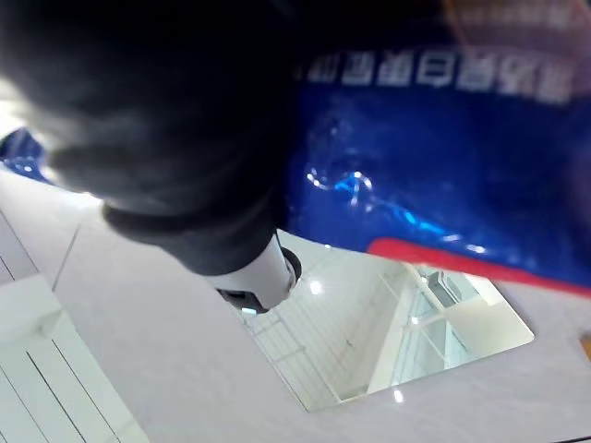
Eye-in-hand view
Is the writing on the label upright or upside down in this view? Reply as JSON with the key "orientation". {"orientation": "upside down"}
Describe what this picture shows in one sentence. A close-up, tilted view shows a blurry dark object and a shiny blue item with white lettering and a red edge, in front of a pale surface with a reflective panel.
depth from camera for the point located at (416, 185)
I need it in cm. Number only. 6.3
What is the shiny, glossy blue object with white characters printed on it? It looks like a product package with a printed label.
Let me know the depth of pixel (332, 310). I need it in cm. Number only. 56.3
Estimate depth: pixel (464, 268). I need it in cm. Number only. 6.7
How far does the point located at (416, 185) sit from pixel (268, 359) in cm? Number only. 62.5
